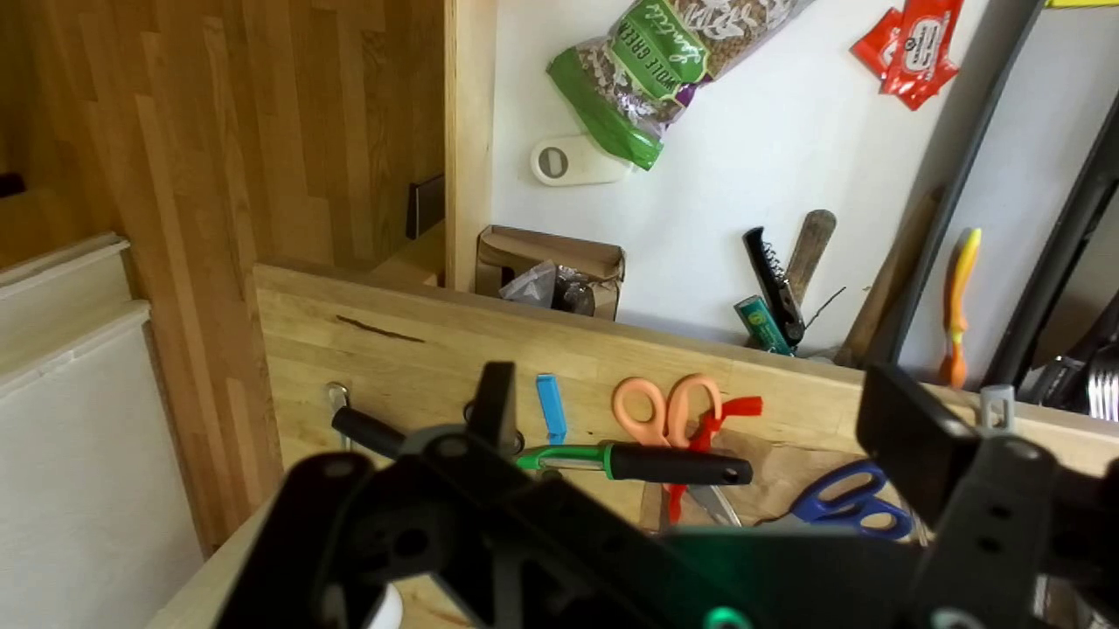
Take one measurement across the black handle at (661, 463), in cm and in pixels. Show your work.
Physical size ≈ 11.0 cm
Opposite edges: (610, 460), (752, 471)
Size in the image = √((752 - 610)² + (471 - 460)²) = 142 px
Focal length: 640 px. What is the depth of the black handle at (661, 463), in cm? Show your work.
Distance from the camera = focal length · physical size / size in the image = 640 · 11.0 / 142 = 49.6 cm
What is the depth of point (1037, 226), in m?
0.567
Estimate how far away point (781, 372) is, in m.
0.475
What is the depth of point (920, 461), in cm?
13.3
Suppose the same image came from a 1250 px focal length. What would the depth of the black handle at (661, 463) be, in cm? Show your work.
Distance from the camera = focal length · physical size / size in the image = 1250 · 11.0 / 142 = 96.8 cm
